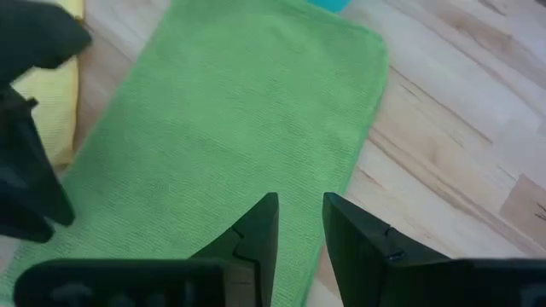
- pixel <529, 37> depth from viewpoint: 26.2 cm
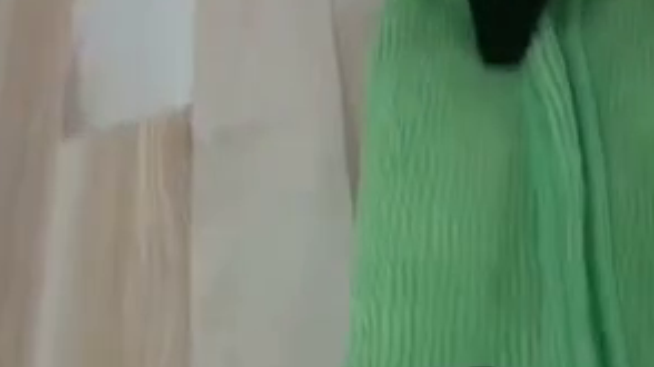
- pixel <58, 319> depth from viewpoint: 18.6 cm
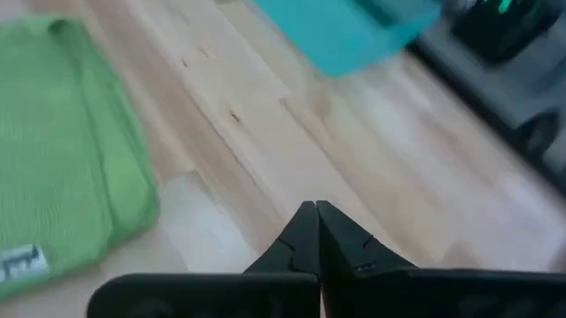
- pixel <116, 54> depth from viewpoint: 27.4 cm
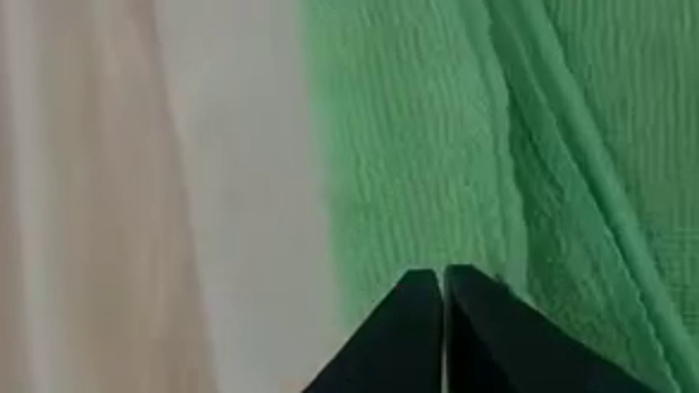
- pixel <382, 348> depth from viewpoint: 7.8 cm
